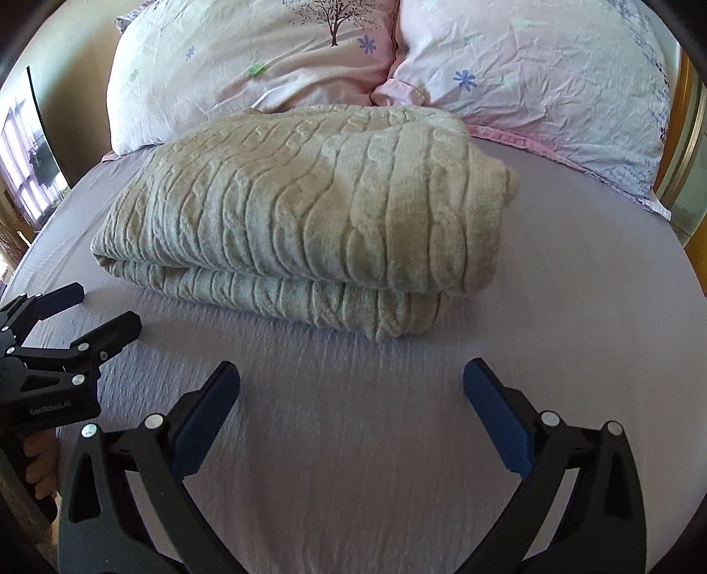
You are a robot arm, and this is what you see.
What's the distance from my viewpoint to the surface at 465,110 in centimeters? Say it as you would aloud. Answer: twenty-four centimetres
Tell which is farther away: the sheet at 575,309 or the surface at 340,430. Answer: the sheet at 575,309
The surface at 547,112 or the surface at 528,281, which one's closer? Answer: the surface at 528,281
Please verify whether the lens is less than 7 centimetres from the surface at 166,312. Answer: no
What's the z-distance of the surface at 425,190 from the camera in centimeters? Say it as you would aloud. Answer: eight centimetres
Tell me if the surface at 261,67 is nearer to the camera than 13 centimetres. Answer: no
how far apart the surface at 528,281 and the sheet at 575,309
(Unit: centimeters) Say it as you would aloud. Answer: four centimetres
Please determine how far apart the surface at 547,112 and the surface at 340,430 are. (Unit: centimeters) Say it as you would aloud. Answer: thirty-five centimetres
